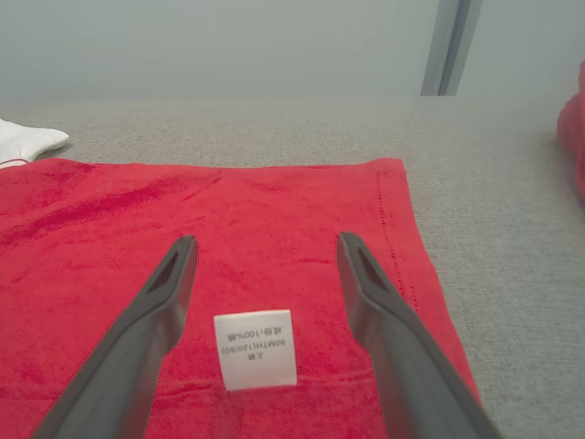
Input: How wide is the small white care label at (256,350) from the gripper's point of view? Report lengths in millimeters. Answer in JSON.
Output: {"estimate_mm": 26}
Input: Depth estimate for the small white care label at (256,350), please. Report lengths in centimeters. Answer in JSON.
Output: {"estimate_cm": 12}
